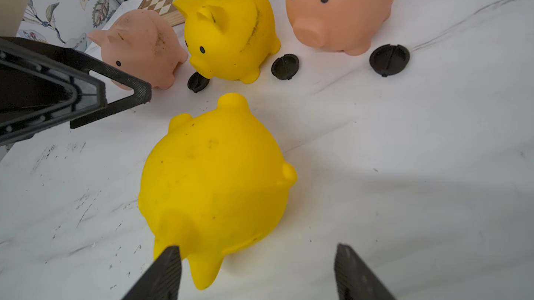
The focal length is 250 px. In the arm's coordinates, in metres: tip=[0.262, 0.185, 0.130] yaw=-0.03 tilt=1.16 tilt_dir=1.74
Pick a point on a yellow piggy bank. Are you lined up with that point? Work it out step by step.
Yellow piggy bank: pixel (230, 28)
Going straight down, the gripper lands at: (324, 293)
Gap right in the picture ≈ -0.045 m
Gap up in the picture ≈ 0.213 m
Picture right, in the arm's axes = (cos(yaw), sin(yaw)) = (cos(-0.03), sin(-0.03)) = (1.000, -0.030)
Picture up, in the arm's axes = (-sin(yaw), cos(yaw)) = (0.030, 1.000)
Move = gap right * picture right + gap up * picture up = -0.045 * (1.000, -0.030) + 0.213 * (0.030, 1.000) = (-0.039, 0.214) m
Target = tip + move = (0.262, 0.185) + (-0.039, 0.214) = (0.223, 0.399) m
Length of the move = sqrt((-0.039)^2 + 0.214^2) = 0.218 m
Lined up (within 0.02 m)? 0.218 >= 0.02, so no
